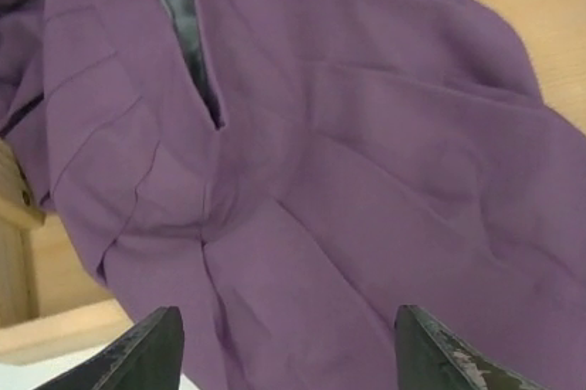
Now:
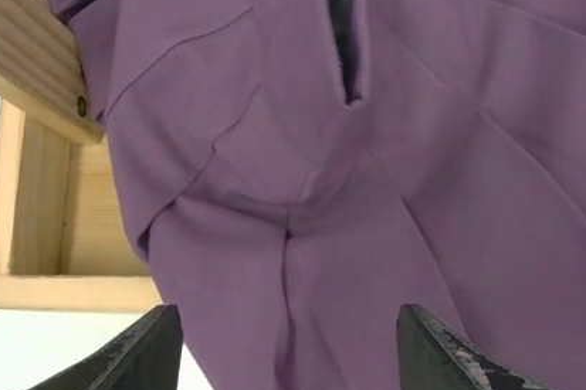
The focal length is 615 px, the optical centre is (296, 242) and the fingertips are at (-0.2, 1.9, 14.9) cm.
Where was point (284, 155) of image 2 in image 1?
[186, 179]
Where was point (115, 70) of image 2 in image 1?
[52, 159]
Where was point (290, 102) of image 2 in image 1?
[182, 147]
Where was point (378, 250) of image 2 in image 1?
[267, 235]
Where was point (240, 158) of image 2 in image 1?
[157, 193]
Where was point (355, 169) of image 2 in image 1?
[239, 190]
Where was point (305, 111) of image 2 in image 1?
[194, 148]
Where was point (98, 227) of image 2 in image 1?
[55, 287]
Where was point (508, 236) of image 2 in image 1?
[349, 202]
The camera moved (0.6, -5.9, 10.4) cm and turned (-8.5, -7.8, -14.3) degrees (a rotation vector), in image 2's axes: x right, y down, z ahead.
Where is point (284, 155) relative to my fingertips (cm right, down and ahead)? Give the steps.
In image 1: (186, 179)
Lens distortion: small
With the camera's turn undone = (186, 179) rotated by (8.5, 7.8, 14.3) degrees = (299, 71)
Parallax in y = 71 − 155 = -84 px
Pixels from centre = 71 − 242 = -171 px
Depth = (focal length × move down − pixels from centre × move ahead) ÷ parallax = (615 × (-5.9) − (-171) × 10.4) ÷ (-84) = (-3628.5 − (-1778.4)) ÷ (-84) = -1850.1 ÷ (-84) = 22.0 cm
Right of the camera = (x − centre x) × depth ÷ focal length = (284 − 296) × 22.0 ÷ 615 = -0.4 cm
Down from the camera = (y − centre y) × depth ÷ focal length = (155 − 242) × 22.0 ÷ 615 = -3.1 cm
From the fingertips = (right, down, depth) − fingertips = (-0.4, -3.1, 22.0) − (-0.2, 1.9, 14.9) = (-0.2, -5.0, 7.1) cm
Between the fingers? no
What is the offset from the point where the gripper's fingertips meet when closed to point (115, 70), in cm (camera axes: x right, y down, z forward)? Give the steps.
In image 1: (52, 159)
Lens distortion: small
With the camera's turn undone = (52, 159) rotated by (8.5, 7.8, 14.3) degrees = (175, 22)
Parallax in x = 175 − 115 = 60 px
Pixels from centre = 175 − 296 = -121 px
Depth = (focal length × move right − pixels from centre × move ahead) ÷ parallax = (615 × 0.6 − (-121) × 10.4) ÷ 60 = (369 − (-1258.4)) ÷ 60 = 1627.4 ÷ 60 = 27.1 cm
Right of the camera = (x − centre x) × depth ÷ focal length = (115 − 296) × 27.1 ÷ 615 = -8.0 cm
Down from the camera = (y − centre y) × depth ÷ focal length = (70 − 242) × 27.1 ÷ 615 = -7.6 cm
From the fingertips = (right, down, depth) − fingertips = (-8.0, -7.6, 27.1) − (-0.2, 1.9, 14.9) = (-7.8, -9.5, 12.2) cm
Between the fingers? no
